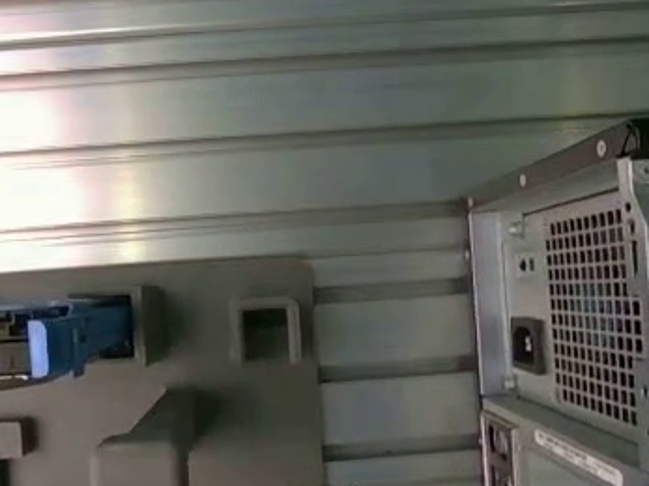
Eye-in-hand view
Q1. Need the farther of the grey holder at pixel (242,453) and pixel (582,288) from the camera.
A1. the grey holder at pixel (242,453)

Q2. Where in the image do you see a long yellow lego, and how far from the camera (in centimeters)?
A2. I'd need a view that shows the long yellow lego, and this one doesn't.

